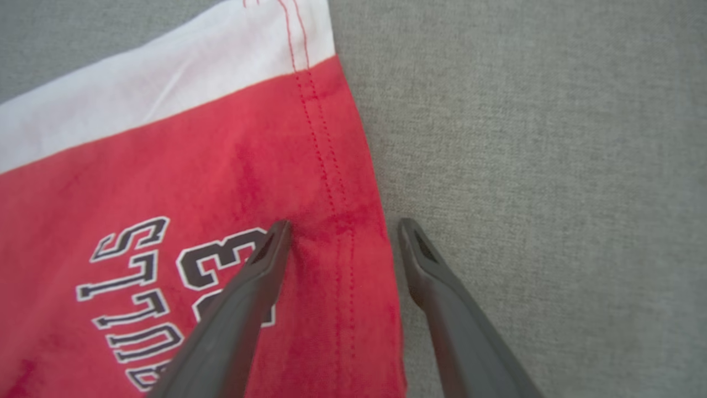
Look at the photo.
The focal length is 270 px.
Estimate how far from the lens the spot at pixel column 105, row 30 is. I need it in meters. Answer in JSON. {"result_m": 0.129}
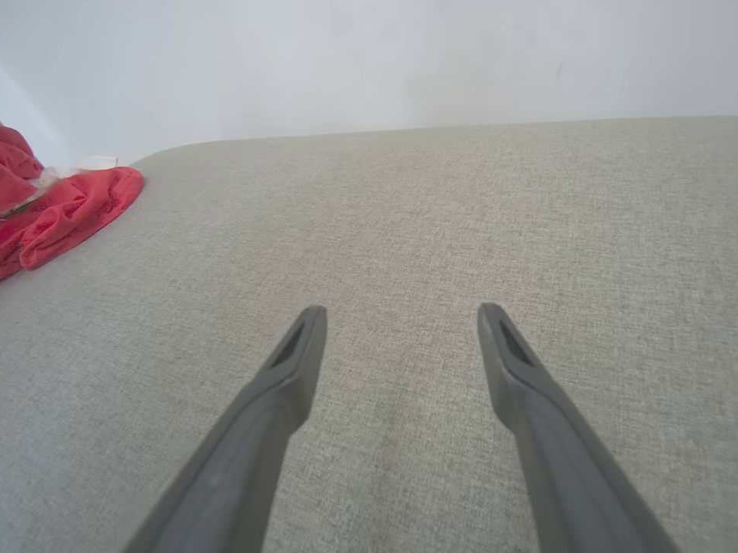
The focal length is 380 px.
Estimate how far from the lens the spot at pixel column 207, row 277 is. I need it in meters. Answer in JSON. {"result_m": 0.256}
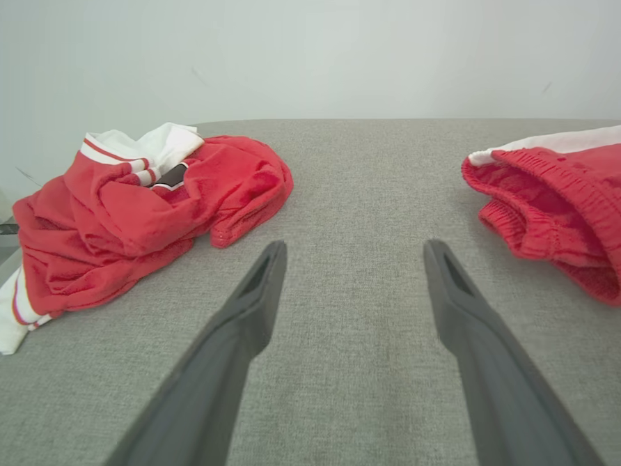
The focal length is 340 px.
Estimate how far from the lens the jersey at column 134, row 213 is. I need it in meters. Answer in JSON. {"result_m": 0.223}
